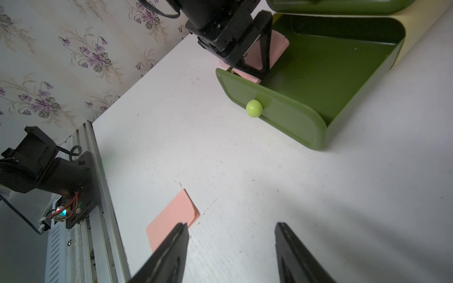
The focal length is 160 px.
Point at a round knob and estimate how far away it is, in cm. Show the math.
Pixel: (253, 107)
Edge pixels: (249, 101), (259, 115)
Apparent size = sqrt((259 - 249)^2 + (115 - 101)^2) = 17 px
Physical size ≈ 2.3 cm
Distance = focal length * physical size / apparent size = 160 * 2.3 / 17 = 21.6 cm
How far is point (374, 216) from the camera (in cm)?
14.8
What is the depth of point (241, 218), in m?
0.19
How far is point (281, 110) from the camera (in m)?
0.19
